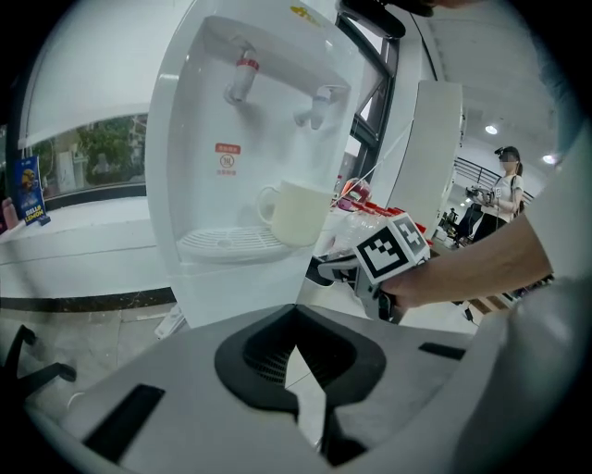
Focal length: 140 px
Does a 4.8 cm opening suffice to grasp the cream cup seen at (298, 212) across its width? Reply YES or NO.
NO
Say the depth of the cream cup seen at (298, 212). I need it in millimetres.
188 mm
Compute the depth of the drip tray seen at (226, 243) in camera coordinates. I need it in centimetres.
18.7 cm
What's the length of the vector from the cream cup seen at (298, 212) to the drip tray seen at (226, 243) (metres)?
0.111 m
